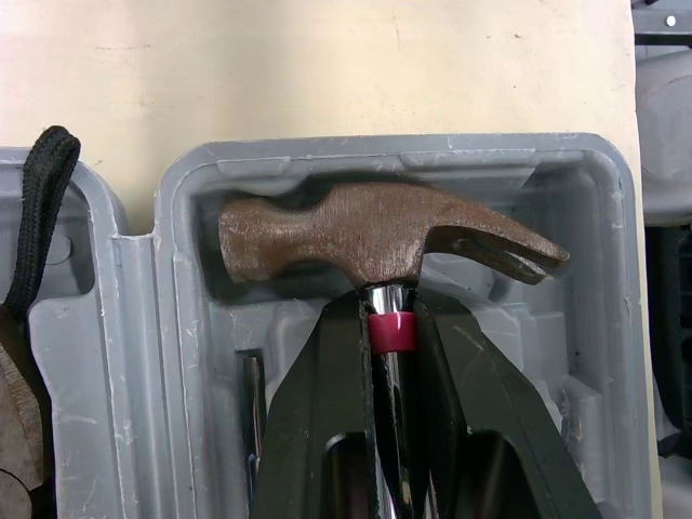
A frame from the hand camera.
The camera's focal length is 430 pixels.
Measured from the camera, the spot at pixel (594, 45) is 0.128 metres away.
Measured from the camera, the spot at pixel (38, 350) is 0.090 metres away.
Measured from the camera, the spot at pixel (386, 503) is 0.080 metres away.
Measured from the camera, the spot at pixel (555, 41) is 0.126 metres away.
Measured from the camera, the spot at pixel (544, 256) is 0.090 metres away.
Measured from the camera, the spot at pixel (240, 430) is 0.099 metres away.
